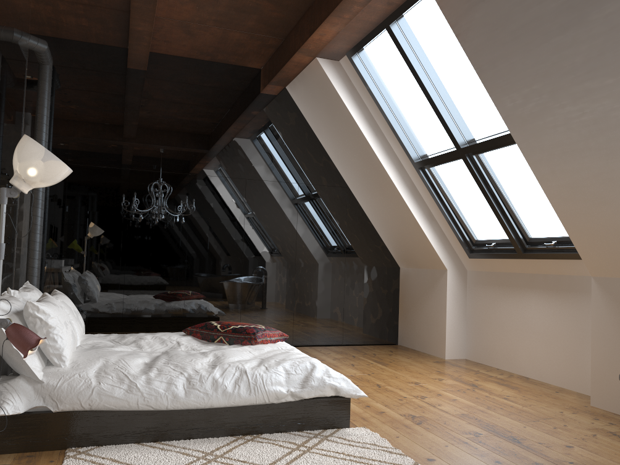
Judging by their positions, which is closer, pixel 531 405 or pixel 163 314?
pixel 531 405

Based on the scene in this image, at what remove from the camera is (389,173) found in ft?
19.6

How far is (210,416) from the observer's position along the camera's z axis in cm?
315

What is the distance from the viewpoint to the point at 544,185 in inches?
163

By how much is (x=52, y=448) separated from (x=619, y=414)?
3.80m

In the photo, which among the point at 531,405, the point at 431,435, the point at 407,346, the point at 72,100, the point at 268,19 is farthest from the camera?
the point at 407,346

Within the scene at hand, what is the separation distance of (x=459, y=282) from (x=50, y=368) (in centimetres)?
449

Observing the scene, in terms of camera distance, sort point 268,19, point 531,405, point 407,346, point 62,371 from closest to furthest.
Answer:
point 62,371
point 531,405
point 268,19
point 407,346

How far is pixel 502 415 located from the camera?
3879mm

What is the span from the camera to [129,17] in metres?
5.04

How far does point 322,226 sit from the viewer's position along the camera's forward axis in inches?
270

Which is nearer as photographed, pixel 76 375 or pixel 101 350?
pixel 76 375

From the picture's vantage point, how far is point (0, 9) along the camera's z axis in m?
3.85

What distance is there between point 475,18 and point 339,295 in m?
3.97

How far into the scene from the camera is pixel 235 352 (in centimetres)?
370

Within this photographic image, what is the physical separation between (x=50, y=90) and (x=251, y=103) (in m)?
2.19

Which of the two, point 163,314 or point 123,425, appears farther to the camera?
point 163,314

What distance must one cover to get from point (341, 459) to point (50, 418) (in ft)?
5.07

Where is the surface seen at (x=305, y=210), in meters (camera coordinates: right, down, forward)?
(-0.05, -0.28, 6.80)

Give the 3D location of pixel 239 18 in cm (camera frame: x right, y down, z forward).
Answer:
(-68, -207, 531)

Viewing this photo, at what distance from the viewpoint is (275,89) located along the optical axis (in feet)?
21.4

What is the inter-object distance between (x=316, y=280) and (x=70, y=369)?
4.05 meters

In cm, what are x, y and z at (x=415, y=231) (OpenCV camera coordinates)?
(121, -1, 624)
